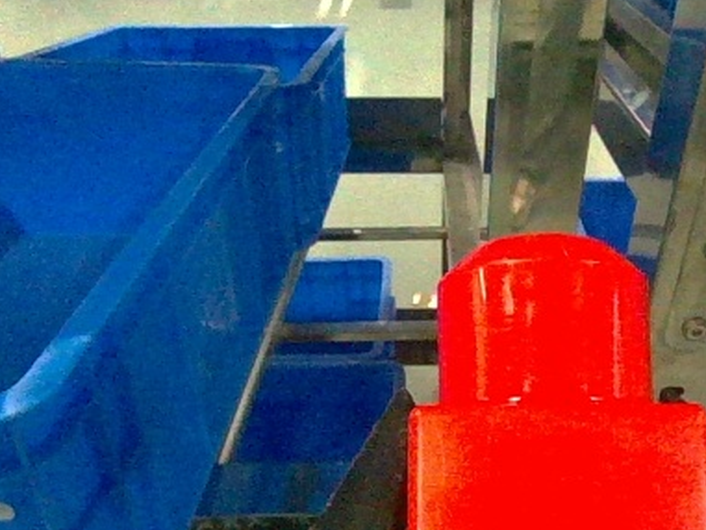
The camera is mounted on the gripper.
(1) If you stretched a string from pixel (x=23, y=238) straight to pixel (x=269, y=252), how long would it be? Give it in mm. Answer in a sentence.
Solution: The distance from pixel (x=23, y=238) to pixel (x=269, y=252) is 266 mm.
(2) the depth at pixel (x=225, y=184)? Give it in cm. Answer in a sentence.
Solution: The distance from the camera to pixel (x=225, y=184) is 48.0 cm.
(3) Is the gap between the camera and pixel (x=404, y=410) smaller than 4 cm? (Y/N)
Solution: N
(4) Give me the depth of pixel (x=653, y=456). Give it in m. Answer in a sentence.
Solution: The distance from the camera to pixel (x=653, y=456) is 0.073 m.
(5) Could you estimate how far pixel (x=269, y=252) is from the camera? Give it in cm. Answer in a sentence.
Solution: Pixel (x=269, y=252) lies at roughly 61.5 cm from the camera.
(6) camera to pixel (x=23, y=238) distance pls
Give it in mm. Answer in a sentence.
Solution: The camera sees pixel (x=23, y=238) at a depth of 735 mm.
